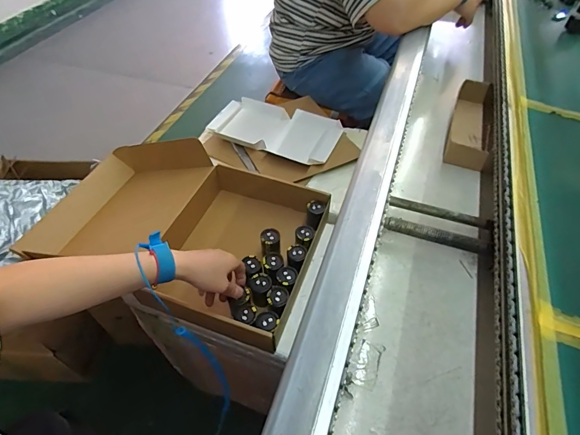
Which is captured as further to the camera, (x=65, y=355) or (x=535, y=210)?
(x=65, y=355)

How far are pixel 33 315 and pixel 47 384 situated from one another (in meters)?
0.809

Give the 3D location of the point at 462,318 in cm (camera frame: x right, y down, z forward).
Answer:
(21.9, 12.9, 46.1)

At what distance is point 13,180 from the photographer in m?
1.004

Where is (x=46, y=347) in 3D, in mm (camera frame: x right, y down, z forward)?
(-553, 295, 824)

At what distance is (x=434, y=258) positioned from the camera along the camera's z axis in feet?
1.718

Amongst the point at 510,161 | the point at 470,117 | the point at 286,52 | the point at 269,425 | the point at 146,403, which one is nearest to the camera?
the point at 269,425

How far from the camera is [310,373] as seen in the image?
1.011 ft

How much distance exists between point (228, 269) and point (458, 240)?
0.321 metres

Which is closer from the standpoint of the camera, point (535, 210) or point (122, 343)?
point (535, 210)

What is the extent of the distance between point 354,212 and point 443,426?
246 mm

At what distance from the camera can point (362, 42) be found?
1.038 metres

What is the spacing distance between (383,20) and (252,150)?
379 mm

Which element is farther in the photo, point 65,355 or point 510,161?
point 65,355

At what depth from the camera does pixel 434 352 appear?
1.420ft

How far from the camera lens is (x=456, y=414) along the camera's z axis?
0.390m

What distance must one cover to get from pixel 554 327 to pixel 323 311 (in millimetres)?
210

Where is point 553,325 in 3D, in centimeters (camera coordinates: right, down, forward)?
(24.0, 9.9, 33.1)

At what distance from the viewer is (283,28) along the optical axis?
1003 millimetres

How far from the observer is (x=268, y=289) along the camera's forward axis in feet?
1.873

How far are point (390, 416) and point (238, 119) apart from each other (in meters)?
0.750

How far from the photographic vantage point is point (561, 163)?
1.572 feet

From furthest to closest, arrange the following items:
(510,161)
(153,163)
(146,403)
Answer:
(146,403), (153,163), (510,161)
